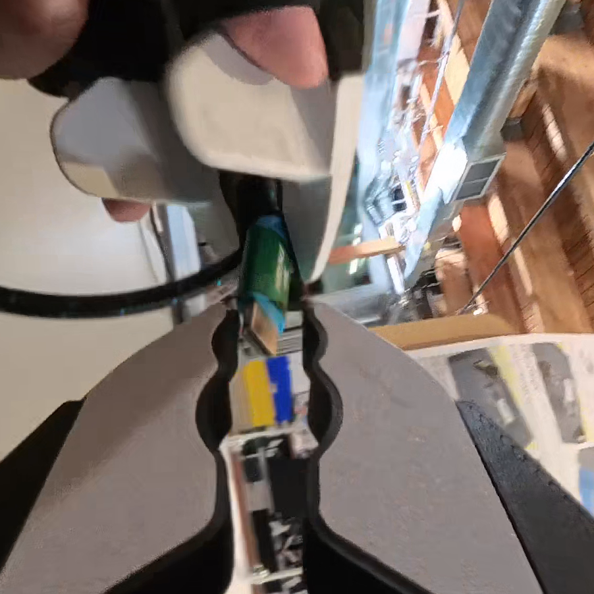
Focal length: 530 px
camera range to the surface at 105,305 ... 5.3 inches
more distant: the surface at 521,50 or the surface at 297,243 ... The surface at 521,50
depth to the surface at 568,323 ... 183.9 inches
